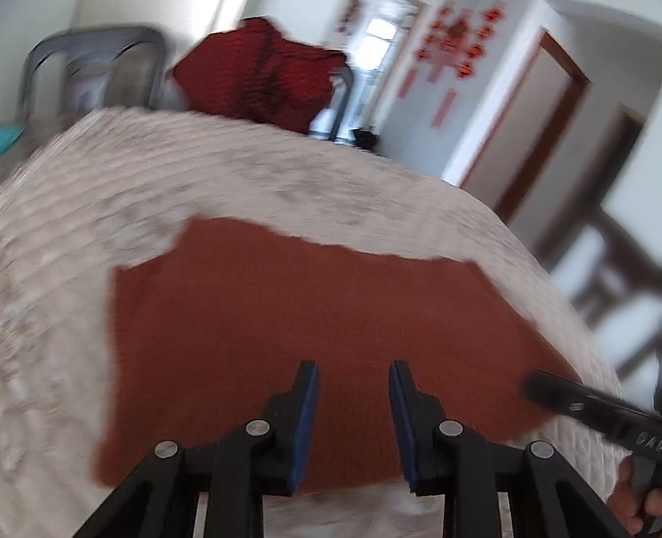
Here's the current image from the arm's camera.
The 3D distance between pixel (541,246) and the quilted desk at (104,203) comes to 2.981 m.
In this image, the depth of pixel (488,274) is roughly 0.342 m.
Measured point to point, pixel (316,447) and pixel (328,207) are 0.246 m apart.
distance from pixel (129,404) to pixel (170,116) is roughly 0.452 m
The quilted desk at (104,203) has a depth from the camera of 0.210 m.
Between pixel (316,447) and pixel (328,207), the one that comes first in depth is pixel (316,447).
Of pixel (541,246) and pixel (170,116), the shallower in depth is pixel (170,116).
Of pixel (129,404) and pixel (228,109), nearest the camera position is pixel (129,404).
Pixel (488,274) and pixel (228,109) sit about 0.620 m from each other.
